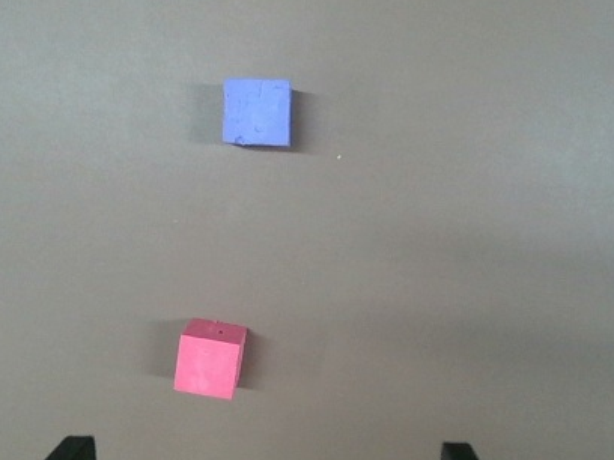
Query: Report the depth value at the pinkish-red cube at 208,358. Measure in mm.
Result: 574 millimeters
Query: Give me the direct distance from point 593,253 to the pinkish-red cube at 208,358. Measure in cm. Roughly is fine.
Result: 42 centimeters
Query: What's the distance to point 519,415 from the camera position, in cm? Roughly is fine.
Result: 64 centimeters
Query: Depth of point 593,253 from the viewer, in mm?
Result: 615 millimeters
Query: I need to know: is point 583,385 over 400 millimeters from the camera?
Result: yes
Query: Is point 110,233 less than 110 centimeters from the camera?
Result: yes
